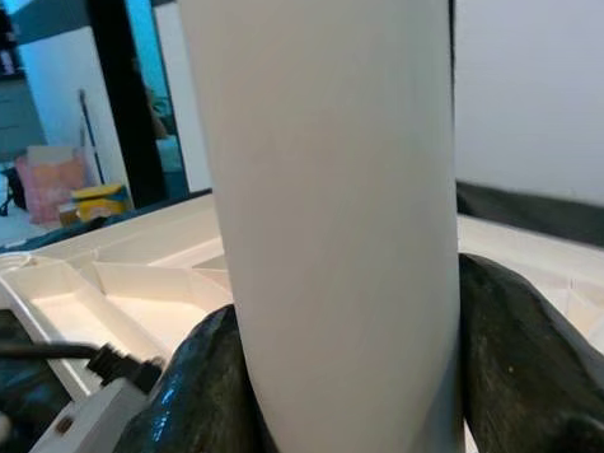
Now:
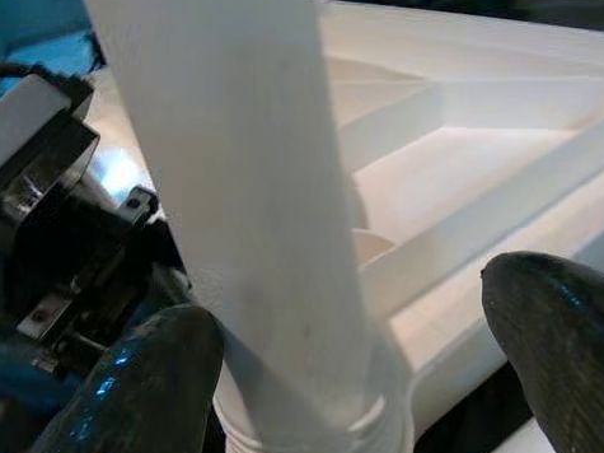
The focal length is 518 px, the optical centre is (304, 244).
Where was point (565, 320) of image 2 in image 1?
on the gripper
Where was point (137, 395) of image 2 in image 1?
on the gripper
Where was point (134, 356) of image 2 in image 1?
on the gripper
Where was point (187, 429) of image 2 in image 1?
on the gripper
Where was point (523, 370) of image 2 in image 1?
on the gripper
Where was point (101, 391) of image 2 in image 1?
on the gripper
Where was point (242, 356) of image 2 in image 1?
out of view
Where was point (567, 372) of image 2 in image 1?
on the gripper
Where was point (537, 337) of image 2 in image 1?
on the gripper
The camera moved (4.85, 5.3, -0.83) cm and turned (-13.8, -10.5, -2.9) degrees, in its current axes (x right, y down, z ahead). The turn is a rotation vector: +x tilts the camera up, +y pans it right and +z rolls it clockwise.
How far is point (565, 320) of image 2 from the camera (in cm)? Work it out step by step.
In image 1: it moves with the camera, so can't triangulate
Estimated depth ≈ 7.4 cm
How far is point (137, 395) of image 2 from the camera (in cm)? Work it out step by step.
In image 1: it moves with the camera, so can't triangulate
Estimated depth ≈ 6.8 cm
